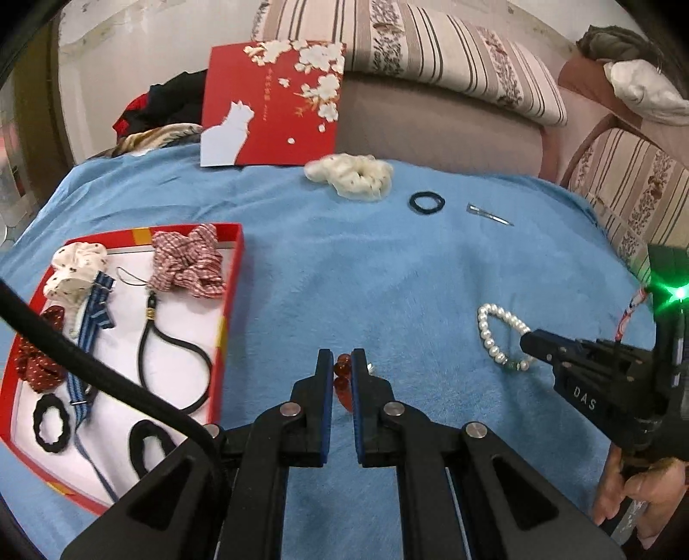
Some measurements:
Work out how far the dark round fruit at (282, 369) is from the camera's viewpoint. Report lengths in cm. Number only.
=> no dark round fruit visible
Work out how far the spot at pixel (238, 232) is from the red box at (233, 276). Report lengths in cm. Number only.
=> 5.0
